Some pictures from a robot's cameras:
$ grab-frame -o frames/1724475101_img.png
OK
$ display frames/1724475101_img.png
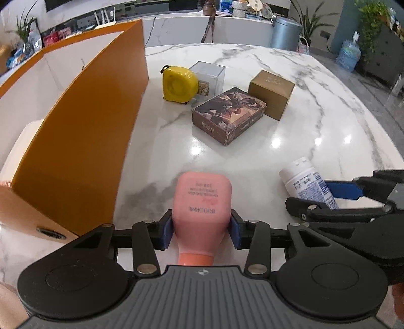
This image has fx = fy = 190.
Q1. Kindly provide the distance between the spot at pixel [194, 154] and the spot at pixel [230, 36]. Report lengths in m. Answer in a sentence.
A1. The 3D distance between the spot at pixel [194, 154] and the spot at pixel [230, 36] comes to 1.653 m.

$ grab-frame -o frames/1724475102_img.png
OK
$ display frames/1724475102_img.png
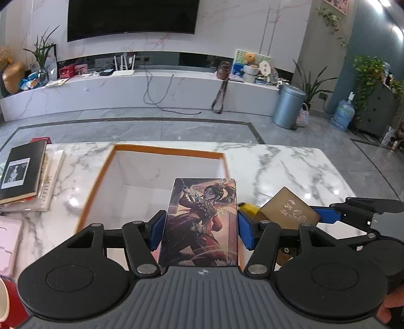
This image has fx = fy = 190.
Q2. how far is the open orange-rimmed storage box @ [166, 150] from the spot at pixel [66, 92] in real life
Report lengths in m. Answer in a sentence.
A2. The Euclidean distance from the spot at pixel [66, 92] to the open orange-rimmed storage box @ [166, 150] measures 1.685 m.

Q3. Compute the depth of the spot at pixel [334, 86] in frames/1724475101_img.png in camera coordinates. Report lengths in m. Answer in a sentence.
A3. The z-distance from the camera to the spot at pixel [334, 86] in frames/1724475101_img.png is 0.363 m.

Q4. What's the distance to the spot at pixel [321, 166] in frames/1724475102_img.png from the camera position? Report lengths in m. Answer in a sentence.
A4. The spot at pixel [321, 166] in frames/1724475102_img.png lies at roughly 0.597 m from the camera.

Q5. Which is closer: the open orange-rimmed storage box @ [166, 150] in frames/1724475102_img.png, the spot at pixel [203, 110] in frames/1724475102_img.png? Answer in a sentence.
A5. Looking at the open orange-rimmed storage box @ [166, 150] in frames/1724475102_img.png and the spot at pixel [203, 110] in frames/1724475102_img.png, the camera sits closer to the open orange-rimmed storage box @ [166, 150] in frames/1724475102_img.png.

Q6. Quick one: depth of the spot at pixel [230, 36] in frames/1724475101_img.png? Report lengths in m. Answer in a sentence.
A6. The distance from the camera to the spot at pixel [230, 36] in frames/1724475101_img.png is 1.362 m.

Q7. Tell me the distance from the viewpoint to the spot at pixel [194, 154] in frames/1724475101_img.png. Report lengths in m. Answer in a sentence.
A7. The camera depth at the spot at pixel [194, 154] in frames/1724475101_img.png is 0.214 m.

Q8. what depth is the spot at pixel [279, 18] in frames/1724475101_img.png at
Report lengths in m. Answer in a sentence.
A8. The distance from the camera to the spot at pixel [279, 18] in frames/1724475101_img.png is 1.128 m.

